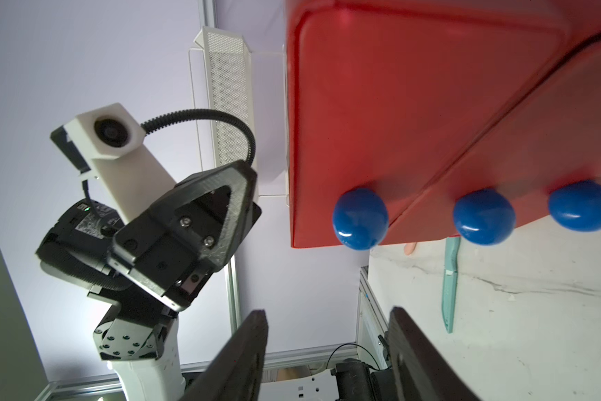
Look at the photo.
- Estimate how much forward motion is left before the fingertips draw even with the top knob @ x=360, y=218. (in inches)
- 1.3 in
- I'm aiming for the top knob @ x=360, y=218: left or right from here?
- right
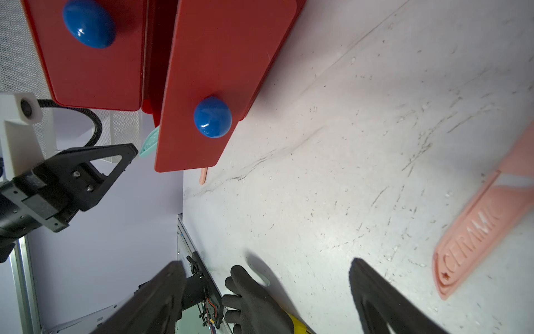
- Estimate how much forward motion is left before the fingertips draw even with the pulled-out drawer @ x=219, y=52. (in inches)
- 3.5 in
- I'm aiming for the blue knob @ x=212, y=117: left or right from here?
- left
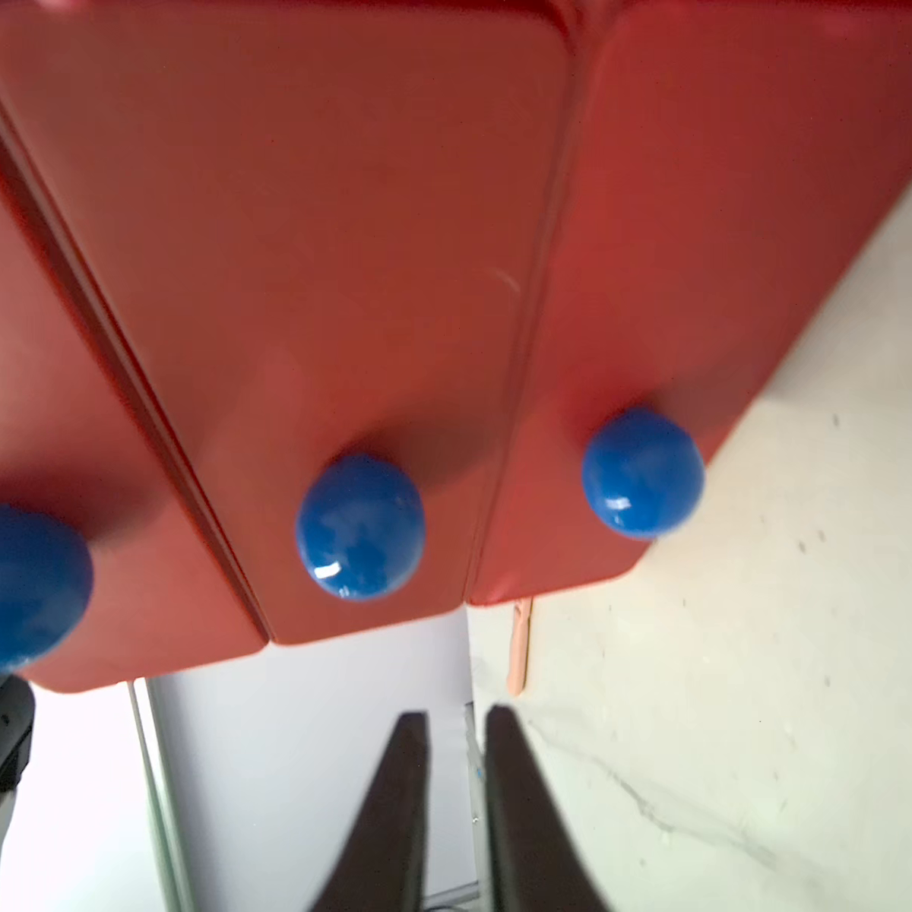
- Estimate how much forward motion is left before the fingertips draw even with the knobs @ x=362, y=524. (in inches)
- 1.1 in
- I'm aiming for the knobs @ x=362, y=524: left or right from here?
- left
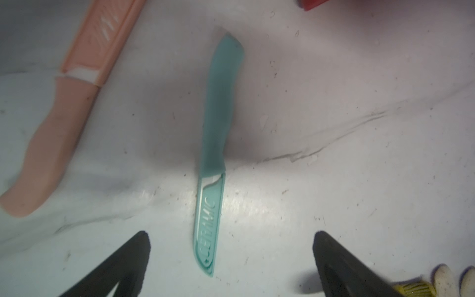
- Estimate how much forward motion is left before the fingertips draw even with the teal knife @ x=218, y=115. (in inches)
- 2.0 in
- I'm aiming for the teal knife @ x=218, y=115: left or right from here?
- left
